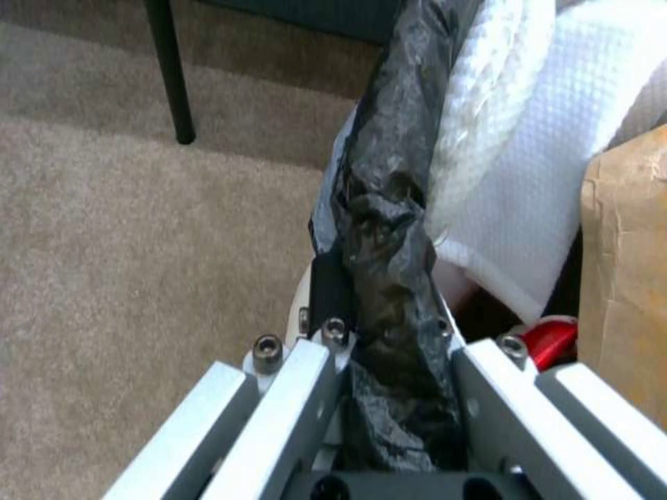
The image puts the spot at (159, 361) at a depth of 15 inches.
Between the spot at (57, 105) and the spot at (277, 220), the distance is 13 inches.
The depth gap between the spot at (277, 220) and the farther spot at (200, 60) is 3 inches.
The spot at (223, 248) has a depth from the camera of 17 inches.
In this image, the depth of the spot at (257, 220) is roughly 18 inches.
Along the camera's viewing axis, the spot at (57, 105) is 18 inches out.
